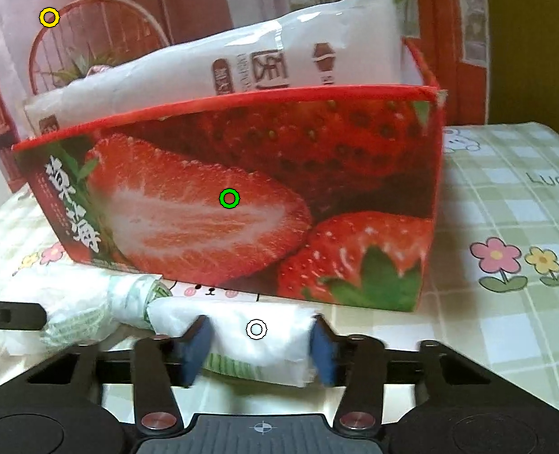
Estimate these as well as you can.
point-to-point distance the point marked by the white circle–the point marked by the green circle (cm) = 7.2
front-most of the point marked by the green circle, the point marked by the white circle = point marked by the white circle
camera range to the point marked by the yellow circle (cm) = 47.1
